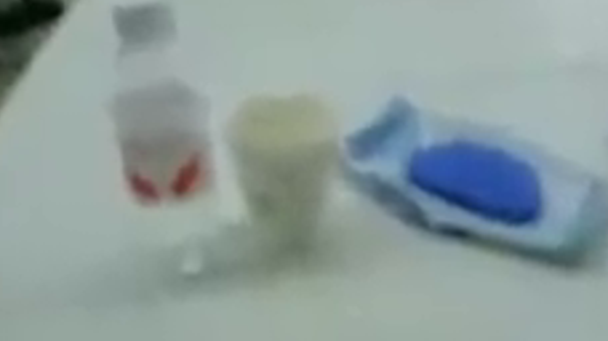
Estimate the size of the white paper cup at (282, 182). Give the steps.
Real size ~ 10.0 cm
Endpoints: (282, 97), (282, 251)
Size in the image = 251 - 97 = 154 px
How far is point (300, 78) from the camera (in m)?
0.578
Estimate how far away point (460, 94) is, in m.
0.563
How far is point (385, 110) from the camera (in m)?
0.472
